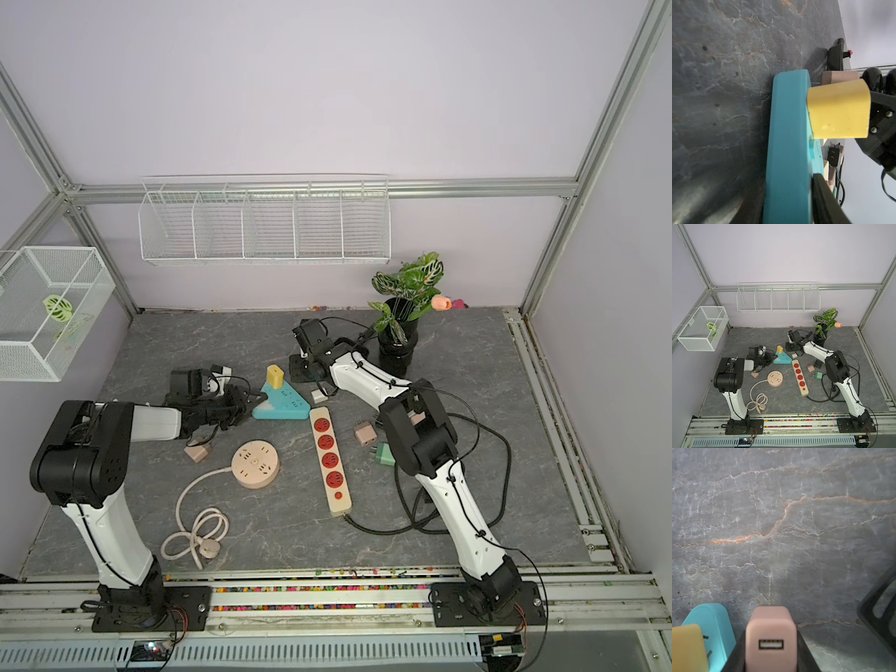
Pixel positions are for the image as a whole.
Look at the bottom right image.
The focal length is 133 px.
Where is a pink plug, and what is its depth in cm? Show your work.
Pixel: (770, 645)
Edge pixels: (745, 645), (796, 645)
Span in pixels = 796 - 745 = 51 px
Actual span ≈ 2.6 cm
Distance from the camera = focal length · actual span / span in pixels = 133 · 2.6 / 51 = 6.8 cm
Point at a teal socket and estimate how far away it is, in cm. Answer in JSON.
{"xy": [711, 622], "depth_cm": 11.7}
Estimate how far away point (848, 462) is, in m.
0.14
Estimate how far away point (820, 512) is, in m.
0.14
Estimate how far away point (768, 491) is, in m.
0.16
